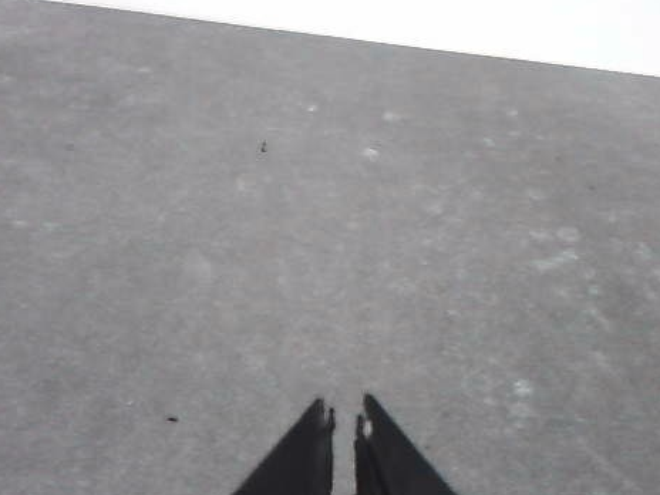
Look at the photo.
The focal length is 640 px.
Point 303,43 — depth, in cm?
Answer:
Looks like 67.5 cm.
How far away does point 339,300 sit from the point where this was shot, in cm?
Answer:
Maybe 32.8 cm.
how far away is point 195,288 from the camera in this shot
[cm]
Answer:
Approximately 32.4 cm.
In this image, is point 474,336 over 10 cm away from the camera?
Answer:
yes
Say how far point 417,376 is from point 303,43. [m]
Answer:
Approximately 0.475 m.
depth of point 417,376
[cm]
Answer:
The camera is 28.9 cm from point 417,376.
